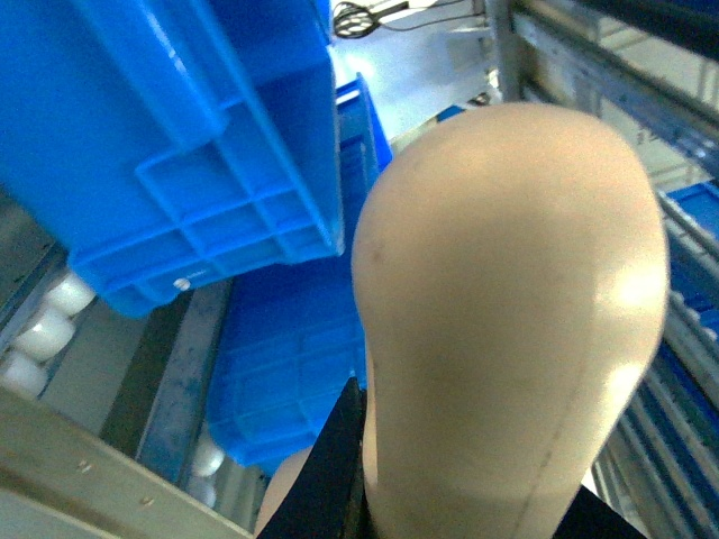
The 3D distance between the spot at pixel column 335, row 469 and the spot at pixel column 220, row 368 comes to 35 cm.
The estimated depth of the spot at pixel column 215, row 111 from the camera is 19 cm.
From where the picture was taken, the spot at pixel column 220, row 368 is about 39 cm away.
